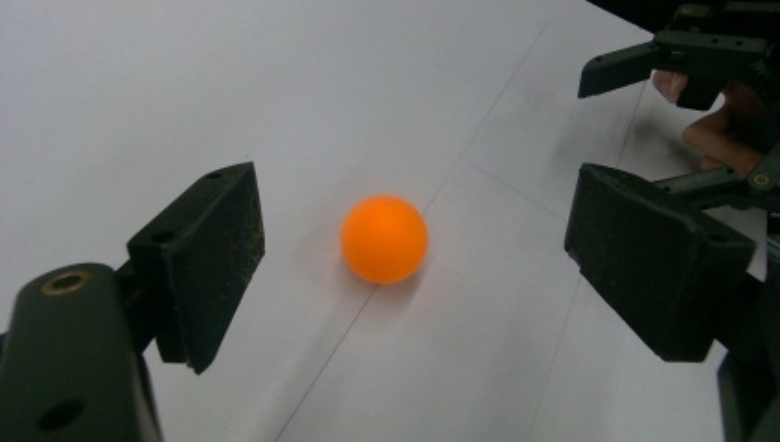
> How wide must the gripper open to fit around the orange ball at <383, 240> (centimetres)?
3.9
